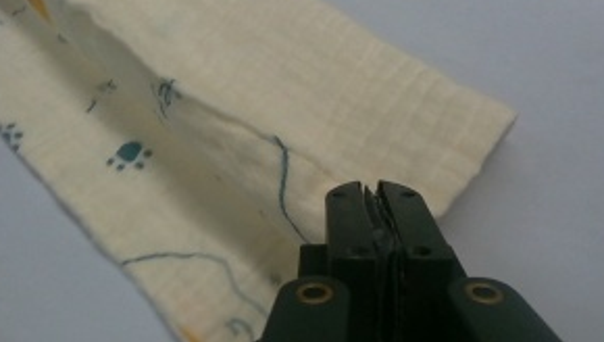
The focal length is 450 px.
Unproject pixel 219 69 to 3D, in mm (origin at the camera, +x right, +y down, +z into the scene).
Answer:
(-35, -43, 199)

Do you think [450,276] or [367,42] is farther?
[367,42]

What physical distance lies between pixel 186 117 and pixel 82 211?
5.8 cm

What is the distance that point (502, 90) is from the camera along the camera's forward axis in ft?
0.641

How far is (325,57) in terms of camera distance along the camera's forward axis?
0.211 m

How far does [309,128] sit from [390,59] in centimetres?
5.5

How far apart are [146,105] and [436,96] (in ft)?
0.404

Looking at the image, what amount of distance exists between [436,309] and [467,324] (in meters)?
0.012

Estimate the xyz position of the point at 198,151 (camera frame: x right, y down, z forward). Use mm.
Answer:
(-38, -7, 172)

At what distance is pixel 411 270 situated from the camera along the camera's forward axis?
0.245 feet

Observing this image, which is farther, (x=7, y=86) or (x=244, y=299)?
(x=7, y=86)

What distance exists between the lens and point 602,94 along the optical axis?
0.190m

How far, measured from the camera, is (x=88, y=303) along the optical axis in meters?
0.164

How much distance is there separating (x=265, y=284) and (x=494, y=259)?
0.264ft

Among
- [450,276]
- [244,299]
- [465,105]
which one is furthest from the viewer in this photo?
[465,105]

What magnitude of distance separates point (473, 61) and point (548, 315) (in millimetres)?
118

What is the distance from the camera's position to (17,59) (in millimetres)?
238

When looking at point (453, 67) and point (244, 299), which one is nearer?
point (244, 299)

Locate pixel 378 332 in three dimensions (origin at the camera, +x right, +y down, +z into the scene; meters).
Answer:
(0.014, 0.029, 0.080)

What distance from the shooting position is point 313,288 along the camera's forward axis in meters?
0.073

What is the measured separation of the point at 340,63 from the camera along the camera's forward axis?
0.207 m

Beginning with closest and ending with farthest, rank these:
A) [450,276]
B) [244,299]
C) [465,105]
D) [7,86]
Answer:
[450,276], [244,299], [465,105], [7,86]

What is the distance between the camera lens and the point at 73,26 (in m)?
0.213
